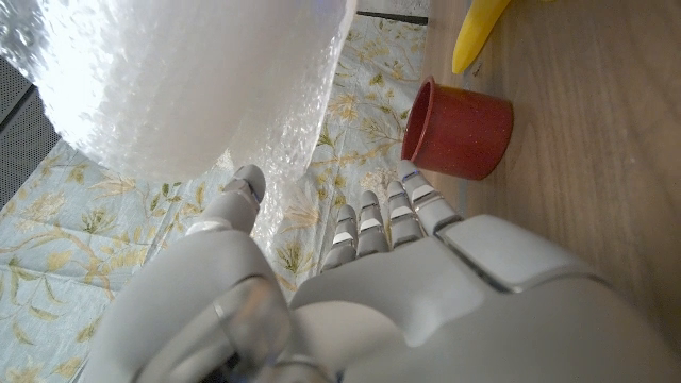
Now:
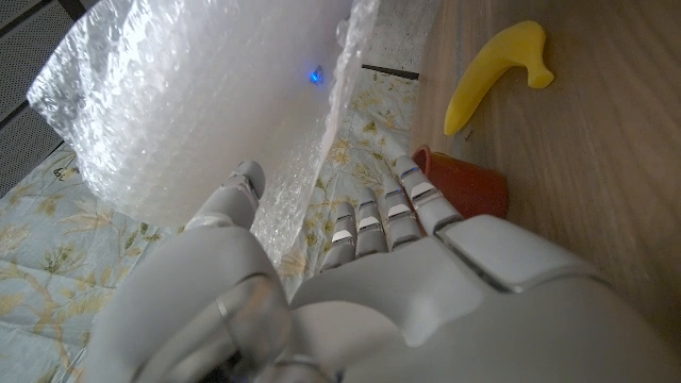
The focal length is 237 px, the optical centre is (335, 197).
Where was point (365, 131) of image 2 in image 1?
[372, 84]
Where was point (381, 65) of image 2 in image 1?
[387, 11]
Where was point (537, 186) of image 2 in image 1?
[542, 104]
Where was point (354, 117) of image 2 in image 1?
[360, 70]
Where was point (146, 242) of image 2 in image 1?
[169, 203]
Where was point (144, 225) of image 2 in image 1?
[165, 187]
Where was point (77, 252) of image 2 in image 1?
[109, 215]
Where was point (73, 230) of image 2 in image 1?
[103, 195]
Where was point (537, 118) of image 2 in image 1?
[547, 35]
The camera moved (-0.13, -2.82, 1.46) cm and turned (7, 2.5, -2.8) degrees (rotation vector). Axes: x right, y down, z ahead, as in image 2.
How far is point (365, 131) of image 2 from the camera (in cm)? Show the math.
In image 1: (372, 84)
Lens distortion: small, but non-square pixels can throw off triangulation
Depth by eye ≈ 70.4 cm
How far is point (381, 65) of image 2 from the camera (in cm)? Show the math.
In image 1: (387, 11)
Lens distortion: small, but non-square pixels can throw off triangulation
Depth by eye ≈ 90.6 cm
